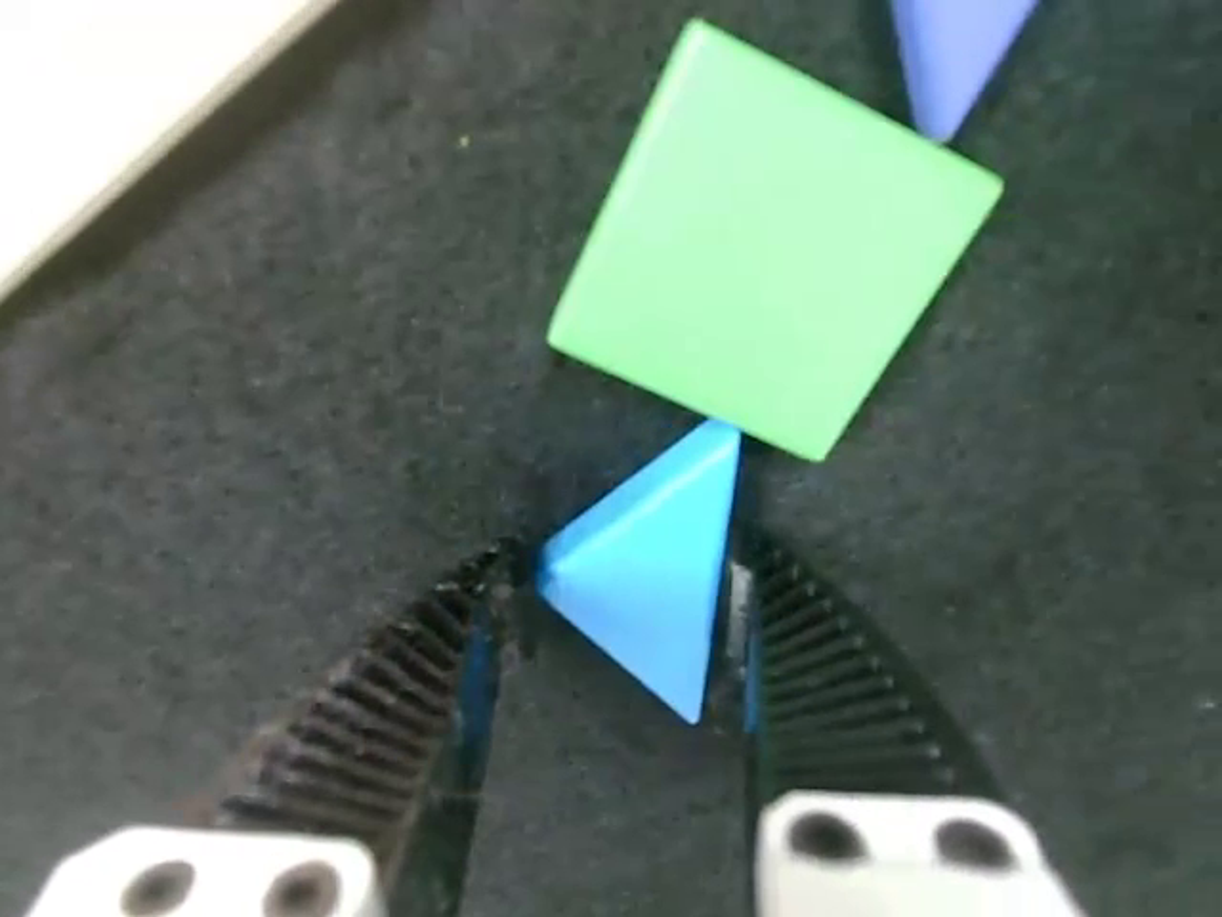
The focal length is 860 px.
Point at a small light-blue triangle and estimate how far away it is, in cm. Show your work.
Pixel: (650, 595)
Edge pixels: (545, 548), (721, 574)
Size in the image = sqrt((721 - 545)^2 + (574 - 548)^2) = 178 px
Physical size ≈ 2.5 cm
Depth = focal length * physical size / size in the image = 860 * 2.5 / 178 = 12.1 cm
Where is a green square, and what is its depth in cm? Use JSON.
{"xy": [772, 239], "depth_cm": 9.4}
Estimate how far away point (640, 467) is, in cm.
11.8
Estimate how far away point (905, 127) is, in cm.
9.6
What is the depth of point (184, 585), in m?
0.129
